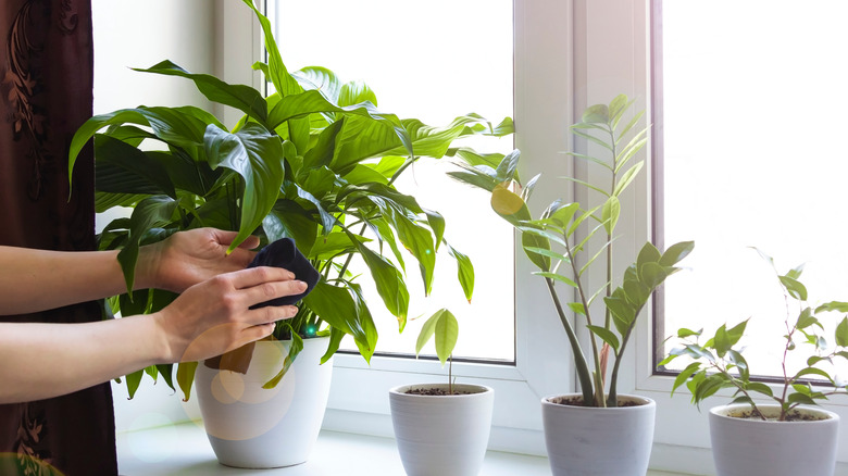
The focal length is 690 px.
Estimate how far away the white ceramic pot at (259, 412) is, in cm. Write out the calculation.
Endpoints: (194, 392), (329, 392)
Real span ~ 21.6 cm
Span in pixels = 329 - 194 = 135 px
Distance from the camera = focal length * real span / span in pixels = 690 * 21.6 / 135 = 110.4 cm
